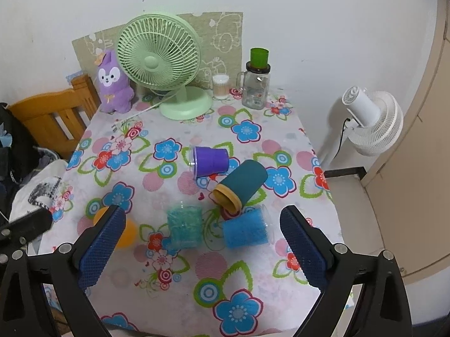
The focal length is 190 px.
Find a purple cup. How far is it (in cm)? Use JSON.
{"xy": [210, 161], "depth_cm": 40.3}
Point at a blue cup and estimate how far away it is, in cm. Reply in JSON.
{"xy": [245, 232], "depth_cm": 29.7}
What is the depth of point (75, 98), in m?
0.641
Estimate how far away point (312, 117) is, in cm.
78.3
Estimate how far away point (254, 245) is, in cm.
30.1
